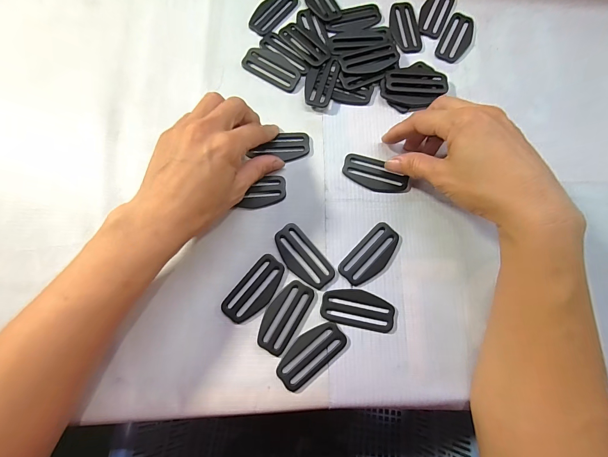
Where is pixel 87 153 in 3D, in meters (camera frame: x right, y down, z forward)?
(-0.200, -0.070, 0.285)

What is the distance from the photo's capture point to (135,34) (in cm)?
31.8

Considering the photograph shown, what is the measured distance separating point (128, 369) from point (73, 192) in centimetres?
16.3

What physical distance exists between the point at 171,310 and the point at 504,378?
249mm

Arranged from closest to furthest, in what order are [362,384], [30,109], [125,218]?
[125,218] → [362,384] → [30,109]

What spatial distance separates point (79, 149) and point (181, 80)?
115mm

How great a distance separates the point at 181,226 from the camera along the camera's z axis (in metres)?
0.211

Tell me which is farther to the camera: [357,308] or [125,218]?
[357,308]

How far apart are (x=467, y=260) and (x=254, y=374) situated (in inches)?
7.88

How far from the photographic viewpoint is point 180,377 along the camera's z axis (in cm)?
24.0

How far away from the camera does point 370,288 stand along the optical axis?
0.258 metres

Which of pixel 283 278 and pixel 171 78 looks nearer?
pixel 283 278

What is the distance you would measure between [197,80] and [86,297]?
0.738ft

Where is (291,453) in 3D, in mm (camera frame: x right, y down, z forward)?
(-15, 278, 381)

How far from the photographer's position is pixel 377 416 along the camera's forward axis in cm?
39.6

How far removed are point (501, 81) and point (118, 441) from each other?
51.2cm

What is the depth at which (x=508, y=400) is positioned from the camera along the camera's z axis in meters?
0.203

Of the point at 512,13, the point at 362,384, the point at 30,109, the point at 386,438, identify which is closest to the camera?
the point at 362,384

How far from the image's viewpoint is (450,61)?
31.0 centimetres

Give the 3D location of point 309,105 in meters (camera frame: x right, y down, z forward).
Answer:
(0.005, -0.118, 0.297)

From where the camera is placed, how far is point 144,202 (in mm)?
209

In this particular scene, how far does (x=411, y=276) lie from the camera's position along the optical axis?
0.260 m
